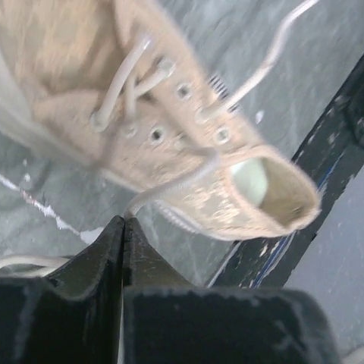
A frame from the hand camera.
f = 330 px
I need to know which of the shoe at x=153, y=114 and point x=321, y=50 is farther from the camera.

point x=321, y=50

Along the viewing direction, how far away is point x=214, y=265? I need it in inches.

about 12.3 inches

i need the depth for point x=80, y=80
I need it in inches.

about 6.0 inches

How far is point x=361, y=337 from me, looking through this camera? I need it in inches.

about 26.1 inches

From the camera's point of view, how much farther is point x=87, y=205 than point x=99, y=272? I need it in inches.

about 5.0 inches

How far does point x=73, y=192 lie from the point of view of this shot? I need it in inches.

about 7.8 inches

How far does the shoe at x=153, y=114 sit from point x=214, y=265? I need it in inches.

about 7.6 inches

